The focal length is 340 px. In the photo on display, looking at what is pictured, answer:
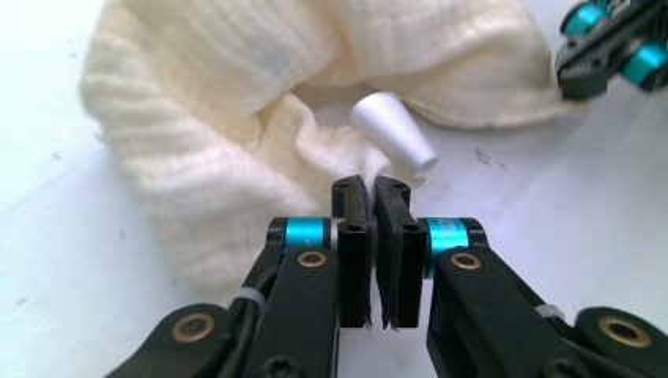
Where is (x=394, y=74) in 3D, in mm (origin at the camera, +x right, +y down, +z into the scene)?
(27, -51, 151)

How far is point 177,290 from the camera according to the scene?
121 mm

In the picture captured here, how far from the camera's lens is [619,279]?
13.9 cm

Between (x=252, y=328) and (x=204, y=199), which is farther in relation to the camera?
(x=204, y=199)

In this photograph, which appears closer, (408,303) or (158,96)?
(408,303)

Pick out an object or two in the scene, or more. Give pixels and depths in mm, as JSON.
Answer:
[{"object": "small white label", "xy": [391, 139], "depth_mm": 143}]

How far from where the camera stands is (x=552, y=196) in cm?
15.7

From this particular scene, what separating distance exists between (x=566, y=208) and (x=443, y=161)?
5.8 centimetres

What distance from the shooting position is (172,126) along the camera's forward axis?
4.48 inches

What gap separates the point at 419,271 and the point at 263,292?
3.5 centimetres

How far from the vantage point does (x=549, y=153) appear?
16.9cm

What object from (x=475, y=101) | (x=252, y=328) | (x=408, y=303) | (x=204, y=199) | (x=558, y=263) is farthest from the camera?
(x=475, y=101)

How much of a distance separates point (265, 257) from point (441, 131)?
0.126 m

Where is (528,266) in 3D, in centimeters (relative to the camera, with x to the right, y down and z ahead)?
(8.0, 3.2, 14.0)

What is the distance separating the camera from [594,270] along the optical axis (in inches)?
5.52

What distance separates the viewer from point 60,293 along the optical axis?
12.9 cm

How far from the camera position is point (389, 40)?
0.415 feet

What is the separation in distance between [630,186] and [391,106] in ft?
0.401
